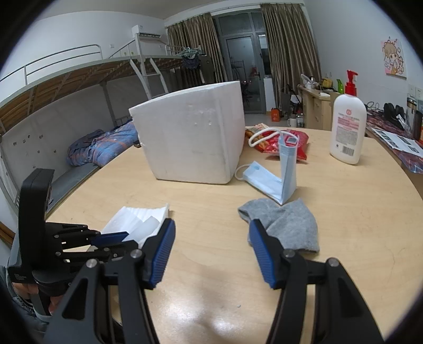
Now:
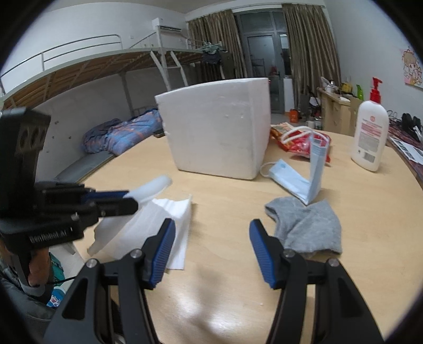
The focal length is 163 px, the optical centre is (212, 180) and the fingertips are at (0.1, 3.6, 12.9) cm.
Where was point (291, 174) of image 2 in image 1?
[265, 175]
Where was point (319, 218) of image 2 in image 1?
[293, 217]
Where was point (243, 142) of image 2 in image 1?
[213, 148]
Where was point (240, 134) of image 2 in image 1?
[210, 141]
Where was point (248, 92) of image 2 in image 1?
[215, 99]
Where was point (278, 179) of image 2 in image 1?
[252, 182]
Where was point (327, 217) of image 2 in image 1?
[302, 217]
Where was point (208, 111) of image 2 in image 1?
[178, 121]
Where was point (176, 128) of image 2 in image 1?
[151, 139]
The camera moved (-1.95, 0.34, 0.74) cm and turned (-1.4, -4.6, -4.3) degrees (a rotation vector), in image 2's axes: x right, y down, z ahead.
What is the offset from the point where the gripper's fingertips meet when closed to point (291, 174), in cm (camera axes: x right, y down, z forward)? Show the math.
In image 1: (265, 175)
Lens distortion: too large to triangulate
Depth by eye ~ 23.8 cm
Right of the camera ~ 12.7 cm
Down from the camera ~ -0.9 cm
From the fingertips = (right, down, depth) - fingertips = (12.7, -0.9, 23.8) - (0.1, 3.6, 12.9) = (12.6, -4.5, 10.9) cm
Is that point where the fingertips would close? no
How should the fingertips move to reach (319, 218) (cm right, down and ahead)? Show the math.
In image 1: (293, 217)
Lens distortion: too large to triangulate
Depth by eye ~ 15.7 cm
Right of the camera ~ 12.6 cm
Down from the camera ~ 4.5 cm
From the fingertips = (right, down, depth) - fingertips = (12.6, 4.5, 15.7) - (0.1, 3.6, 12.9) = (12.5, 0.9, 2.8) cm
Is that point where the fingertips would close? no
